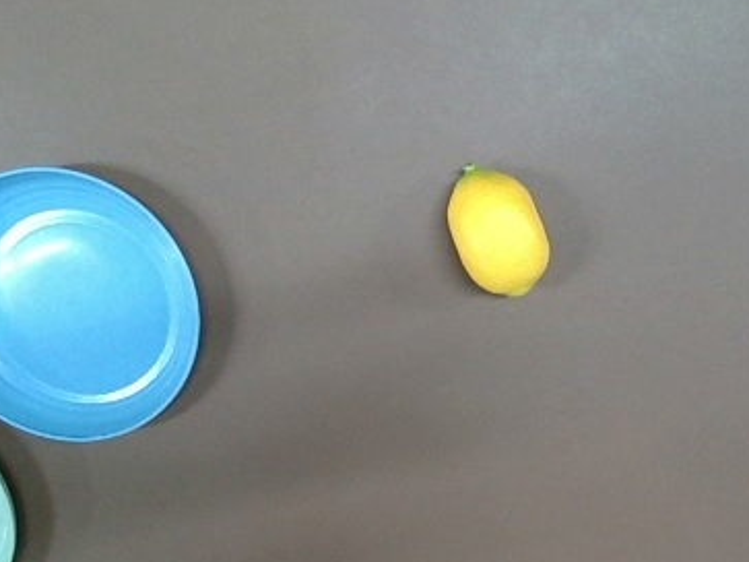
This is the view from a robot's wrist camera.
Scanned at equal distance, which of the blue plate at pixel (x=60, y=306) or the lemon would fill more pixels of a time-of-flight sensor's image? The blue plate
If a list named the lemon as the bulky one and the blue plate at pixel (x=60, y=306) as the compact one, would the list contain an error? Yes
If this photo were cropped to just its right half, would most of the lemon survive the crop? Yes
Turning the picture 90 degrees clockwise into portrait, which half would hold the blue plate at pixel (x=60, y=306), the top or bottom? Top
